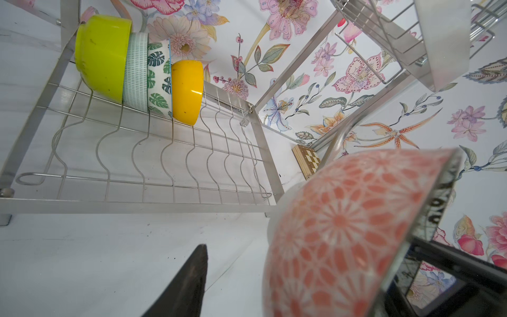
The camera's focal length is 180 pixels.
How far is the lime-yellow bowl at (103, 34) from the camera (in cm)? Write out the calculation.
Physical size ≈ 5.9 cm
Edge pixels: (75, 54), (125, 60)
Size in the image = sqrt((125 - 75)^2 + (60 - 54)^2) = 50 px
Distance from the camera = focal length * physical size / size in the image = 180 * 5.9 / 50 = 21.2 cm
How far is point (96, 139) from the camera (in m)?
0.266
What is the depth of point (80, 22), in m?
0.269
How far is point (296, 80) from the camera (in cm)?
58.7
